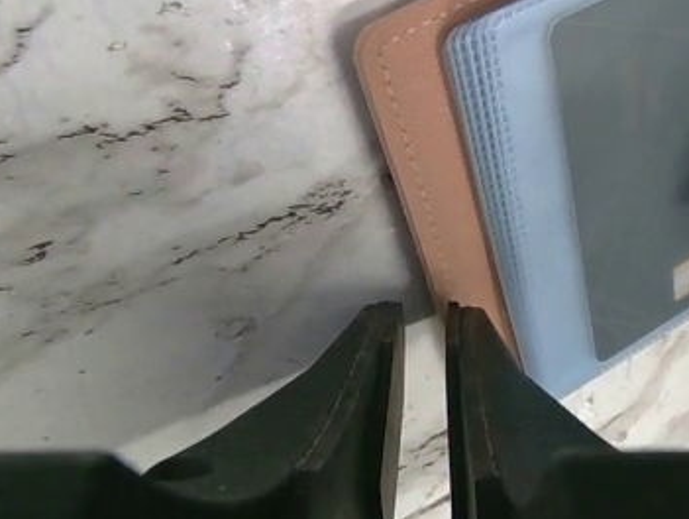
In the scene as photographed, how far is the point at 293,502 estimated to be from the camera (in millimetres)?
63

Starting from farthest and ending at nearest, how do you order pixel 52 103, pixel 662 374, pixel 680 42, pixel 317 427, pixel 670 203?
pixel 662 374
pixel 670 203
pixel 680 42
pixel 52 103
pixel 317 427

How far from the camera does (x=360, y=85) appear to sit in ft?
0.413

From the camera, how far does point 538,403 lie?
0.093 meters

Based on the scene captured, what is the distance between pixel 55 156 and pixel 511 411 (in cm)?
7.2

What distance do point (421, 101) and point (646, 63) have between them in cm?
4.3

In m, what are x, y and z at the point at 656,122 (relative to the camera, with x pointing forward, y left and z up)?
(0.139, -0.059, 0.026)

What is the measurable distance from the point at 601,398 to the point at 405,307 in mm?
78

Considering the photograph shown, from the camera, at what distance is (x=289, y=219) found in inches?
5.29

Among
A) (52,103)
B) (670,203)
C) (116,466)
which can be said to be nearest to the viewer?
(116,466)

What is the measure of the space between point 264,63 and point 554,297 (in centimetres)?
7.6

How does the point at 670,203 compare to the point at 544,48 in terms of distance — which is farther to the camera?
the point at 670,203

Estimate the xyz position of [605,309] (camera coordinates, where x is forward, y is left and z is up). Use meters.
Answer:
(0.162, -0.057, -0.011)

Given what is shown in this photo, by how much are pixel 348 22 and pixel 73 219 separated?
51 millimetres

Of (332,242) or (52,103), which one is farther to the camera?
(332,242)

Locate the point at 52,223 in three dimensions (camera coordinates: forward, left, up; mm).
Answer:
(119, 42, 5)

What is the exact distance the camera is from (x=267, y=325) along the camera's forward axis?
144 mm

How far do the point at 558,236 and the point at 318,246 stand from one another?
46 millimetres

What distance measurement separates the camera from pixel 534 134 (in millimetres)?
130

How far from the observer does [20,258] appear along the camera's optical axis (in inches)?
4.74

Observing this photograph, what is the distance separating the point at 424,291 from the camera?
0.508ft

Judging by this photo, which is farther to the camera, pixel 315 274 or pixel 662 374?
pixel 662 374

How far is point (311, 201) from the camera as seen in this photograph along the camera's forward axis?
0.134 metres
